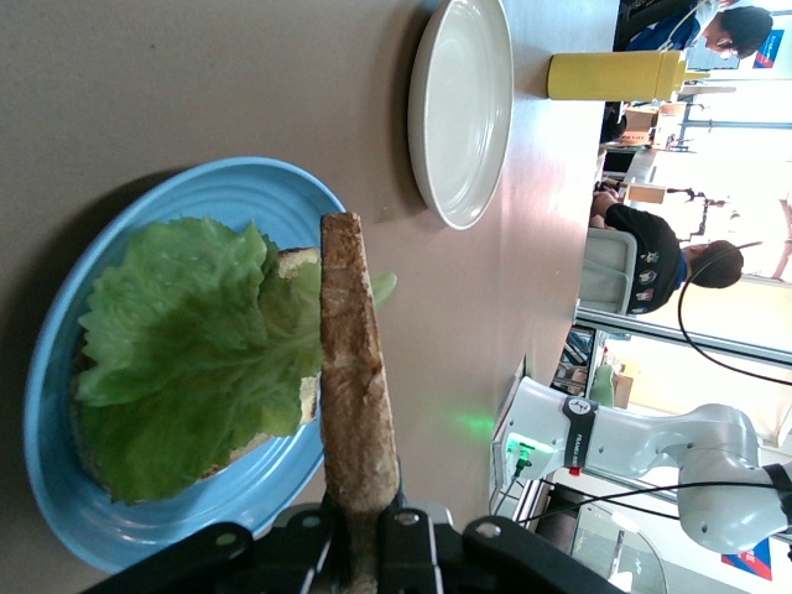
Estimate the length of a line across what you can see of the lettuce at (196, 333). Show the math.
Actual size ≈ 11.4 cm
Edges: (196, 218), (196, 482)
Apparent size = 482 − 218 = 264 px
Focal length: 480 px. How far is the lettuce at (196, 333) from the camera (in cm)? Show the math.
Distance = focal length × actual size / apparent size = 480 × 11.4 / 264 = 20.7 cm
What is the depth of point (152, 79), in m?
0.189
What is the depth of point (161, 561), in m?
0.101
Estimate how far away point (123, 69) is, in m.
0.179
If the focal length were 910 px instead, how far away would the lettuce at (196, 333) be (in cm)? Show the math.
Distance = focal length × actual size / apparent size = 910 × 11.4 / 264 = 39.3 cm
